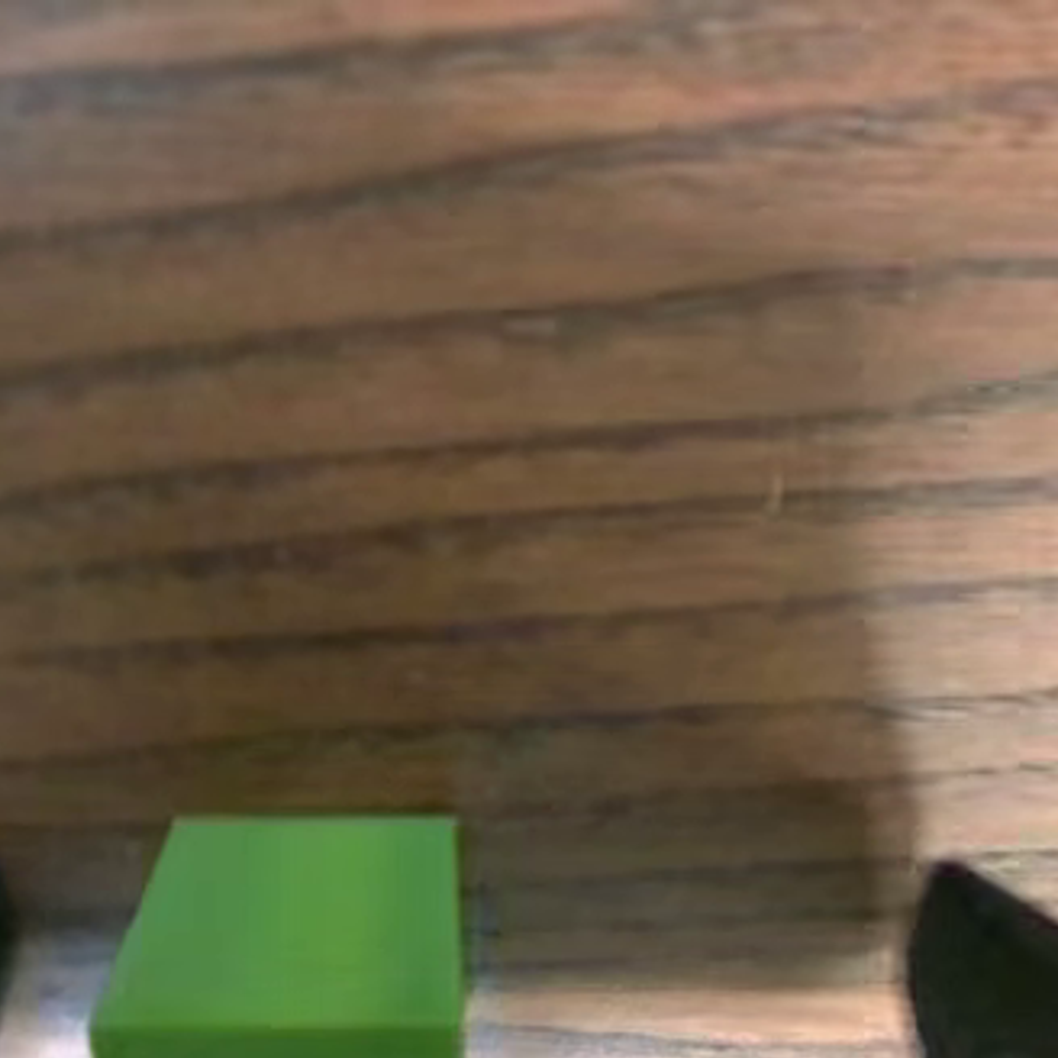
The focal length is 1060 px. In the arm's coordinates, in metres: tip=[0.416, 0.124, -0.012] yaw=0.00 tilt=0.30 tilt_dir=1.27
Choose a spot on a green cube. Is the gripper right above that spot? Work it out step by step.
Green cube: pixel (282, 982)
Where the gripper would land: (456, 904)
Offset right in the picture ≈ -0.012 m
Offset up in the picture ≈ 0.008 m (as if seen from straight overhead; perspective puts the point's pixel below the landing spot)
Picture right, in the arm's axes = (cos(yaw), sin(yaw)) = (cos(0.00), sin(0.00)) = (1.000, 0.000)
Picture up, in the arm's axes = (-sin(yaw), cos(yaw)) = (0.000, 1.000)
Move = offset right · picture right + offset up · picture up = -0.012 · (1.000, 0.000) + 0.008 · (0.000, 1.000) = (-0.012, 0.008) m
Goal = tip + move = (0.416, 0.124) + (-0.012, 0.008) = (0.404, 0.132) m
Distance to move = √((-0.012)² + 0.008²) = 0.014 m
Lined up (within 0.02 m)? 0.014 < 0.02, so yes
